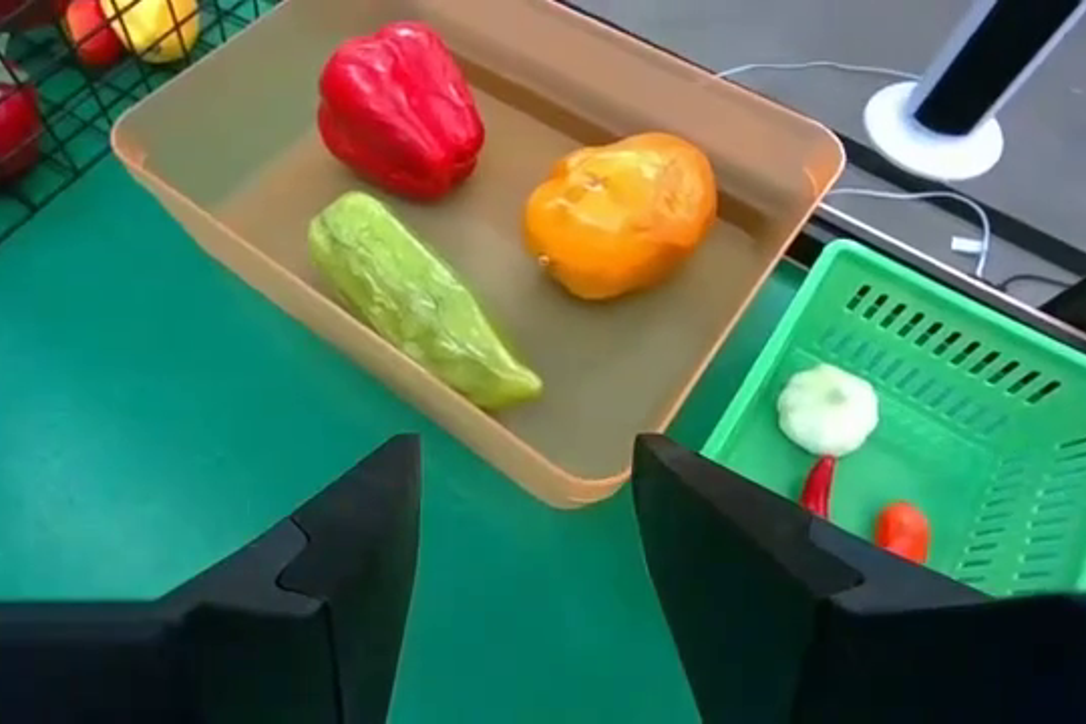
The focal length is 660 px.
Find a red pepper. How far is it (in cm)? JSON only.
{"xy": [401, 129], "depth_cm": 29.1}
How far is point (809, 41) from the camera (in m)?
1.664
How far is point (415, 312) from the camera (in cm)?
25.2
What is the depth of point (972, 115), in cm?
137.7
